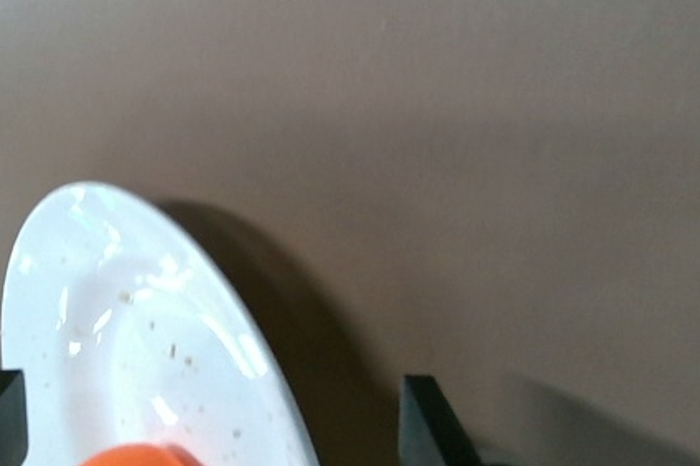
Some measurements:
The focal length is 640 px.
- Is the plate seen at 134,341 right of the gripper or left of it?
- Left.
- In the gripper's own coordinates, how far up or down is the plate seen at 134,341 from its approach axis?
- Down: 4.0 cm.
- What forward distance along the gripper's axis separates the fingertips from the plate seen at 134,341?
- 12.5 cm.
